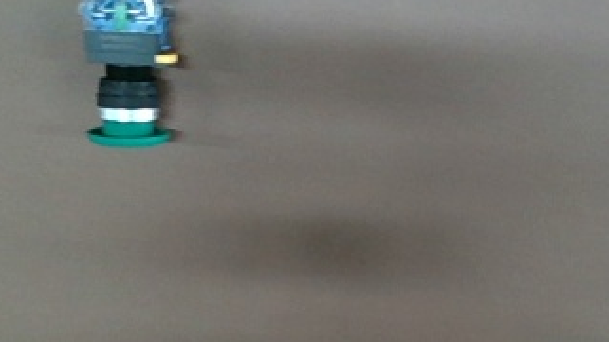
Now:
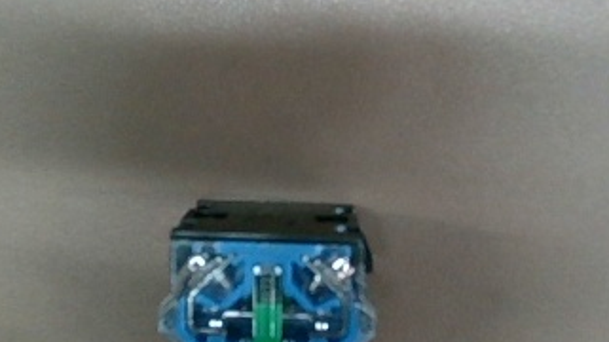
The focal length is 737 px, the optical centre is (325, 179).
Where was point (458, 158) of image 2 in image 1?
out of view
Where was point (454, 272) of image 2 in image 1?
[211, 3]
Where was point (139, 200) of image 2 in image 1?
out of view
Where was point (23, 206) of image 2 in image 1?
out of view
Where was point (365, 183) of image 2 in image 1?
out of view
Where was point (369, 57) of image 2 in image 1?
out of view
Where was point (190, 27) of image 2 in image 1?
out of view
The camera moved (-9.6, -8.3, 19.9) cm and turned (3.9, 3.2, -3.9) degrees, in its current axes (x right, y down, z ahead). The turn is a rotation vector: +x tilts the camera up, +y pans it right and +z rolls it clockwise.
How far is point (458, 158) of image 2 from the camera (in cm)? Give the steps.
In image 1: out of view, so can't triangulate
Depth by eye ~ 14.8 cm
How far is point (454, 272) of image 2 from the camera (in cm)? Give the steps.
In image 1: (211, 3)
Lens distortion: small
Without the rotation = (211, 3) rotated by (-3.9, -3.2, 3.9) degrees = (181, 45)
Disparity in x = 181 - 454 = -273 px
Pixels from centre = 181 - 325 = -144 px
Depth = (focal length * move right - pixels from centre * move ahead) / disparity = (737 * (-9.6) - (-144) * 19.9) / (-273) = (-7075.2 - (-2865.6)) / (-273) = -4209.6 / (-273) = 15.4 cm
